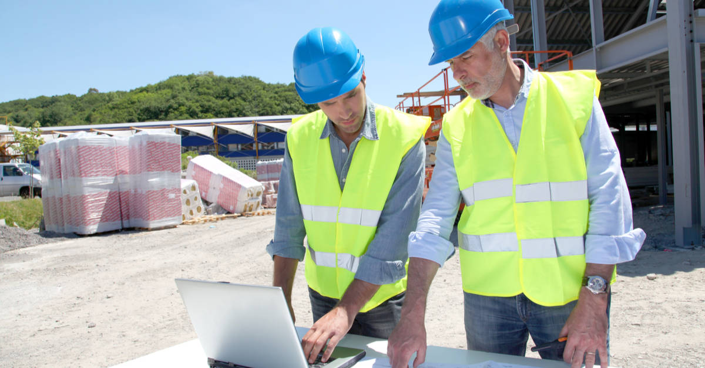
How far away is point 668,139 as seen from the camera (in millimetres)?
15422

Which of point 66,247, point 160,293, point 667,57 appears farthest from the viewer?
point 66,247

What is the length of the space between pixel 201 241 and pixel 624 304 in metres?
8.01

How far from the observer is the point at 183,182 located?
12.5 meters

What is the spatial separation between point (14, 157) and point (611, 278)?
34419mm

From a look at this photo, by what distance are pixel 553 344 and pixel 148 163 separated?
1093 cm

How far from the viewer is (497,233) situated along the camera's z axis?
5.20ft

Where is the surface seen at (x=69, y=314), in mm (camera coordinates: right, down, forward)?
(-3428, 1588, 5398)

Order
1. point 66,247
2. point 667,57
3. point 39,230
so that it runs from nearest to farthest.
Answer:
1. point 667,57
2. point 66,247
3. point 39,230

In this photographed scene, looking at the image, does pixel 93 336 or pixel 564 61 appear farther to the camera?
pixel 564 61

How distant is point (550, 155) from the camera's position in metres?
1.52

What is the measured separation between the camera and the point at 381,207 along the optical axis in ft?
5.91

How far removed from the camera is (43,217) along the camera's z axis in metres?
11.6

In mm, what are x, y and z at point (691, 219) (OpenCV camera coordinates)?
(5082, 529, 6684)

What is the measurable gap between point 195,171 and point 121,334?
10.3m

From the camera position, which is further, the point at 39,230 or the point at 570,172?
the point at 39,230

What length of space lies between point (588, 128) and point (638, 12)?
14.6m

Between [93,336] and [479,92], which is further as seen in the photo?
[93,336]

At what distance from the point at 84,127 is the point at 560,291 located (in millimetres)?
41071

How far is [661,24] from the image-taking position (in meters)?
6.96

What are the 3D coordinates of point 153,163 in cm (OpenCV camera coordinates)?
(-485, -50, 1086)

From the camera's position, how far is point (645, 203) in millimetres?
11422

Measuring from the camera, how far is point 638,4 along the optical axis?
13211 millimetres
